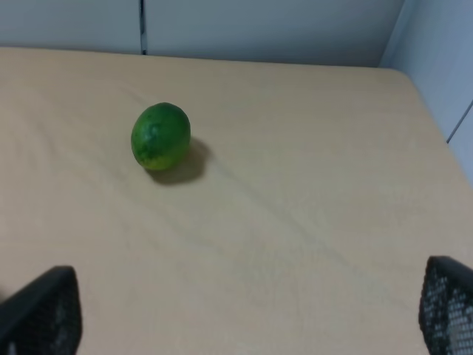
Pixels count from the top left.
Input: Gripper needs to go left or right to reach the green lime? Tell me briefly.
Output: Left!
Input: how far in front of the tool tip is the green lime, along the approach
Tell me briefly.
Output: Roughly 336 millimeters.
